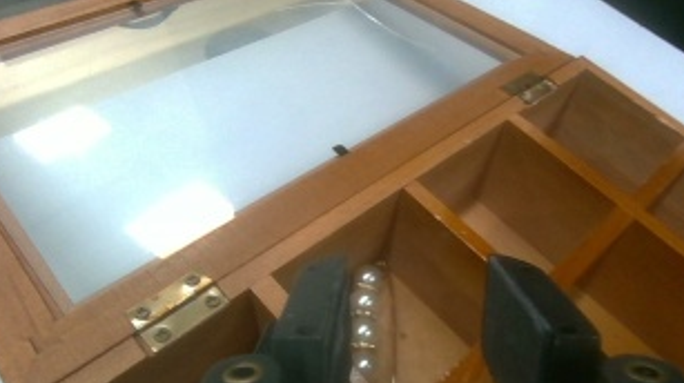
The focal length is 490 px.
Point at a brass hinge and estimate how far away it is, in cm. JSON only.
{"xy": [190, 299], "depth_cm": 13.7}
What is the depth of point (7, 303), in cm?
13.2
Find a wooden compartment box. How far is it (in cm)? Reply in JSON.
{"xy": [562, 179], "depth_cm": 19.4}
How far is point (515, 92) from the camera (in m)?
0.211
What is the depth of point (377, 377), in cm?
18.1
